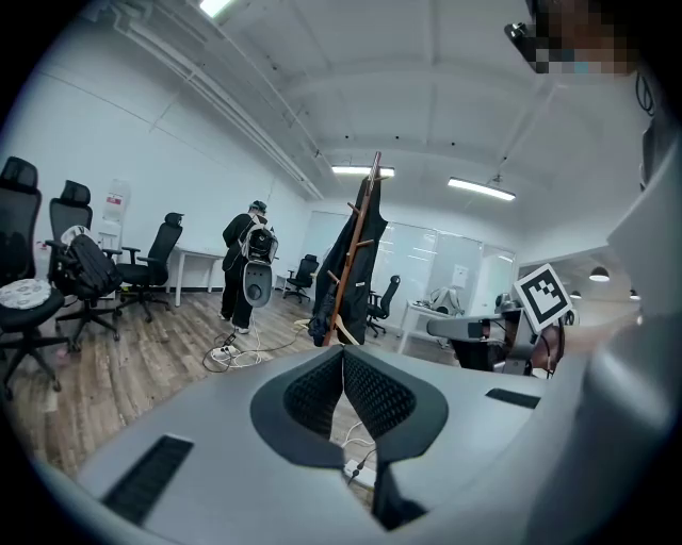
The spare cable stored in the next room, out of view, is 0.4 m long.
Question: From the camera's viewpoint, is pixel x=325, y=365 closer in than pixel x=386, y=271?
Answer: Yes

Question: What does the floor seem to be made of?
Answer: The floor seems to be made of wood or wood-look planks.

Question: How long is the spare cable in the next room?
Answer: The spare cable is 0.4 m long.

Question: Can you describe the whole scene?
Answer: This is a wide fisheye view of a bright office with white walls, ceiling lights and several black office chairs, some with bags or clothes on them. A person in dark clothes stands towards the back, near a rack with dark clothing hanging on it. The gripper's dark, textured jaws are in the foreground, and a black-and-white square marker is on the right.

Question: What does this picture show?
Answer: It shows an office room with black chairs, a person in dark clothes and a rack of dark clothing, seen from behind a gripper.

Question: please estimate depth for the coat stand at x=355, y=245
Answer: Around 0.85 metres

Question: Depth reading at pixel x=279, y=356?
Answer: Around 1.50 metres

